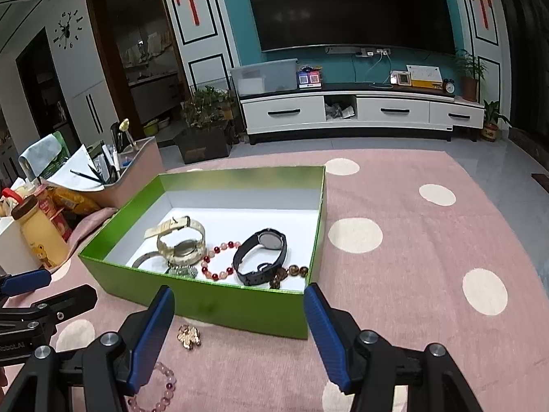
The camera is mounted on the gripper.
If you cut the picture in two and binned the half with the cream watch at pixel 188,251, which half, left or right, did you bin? Left
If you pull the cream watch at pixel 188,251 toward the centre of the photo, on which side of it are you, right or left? Right
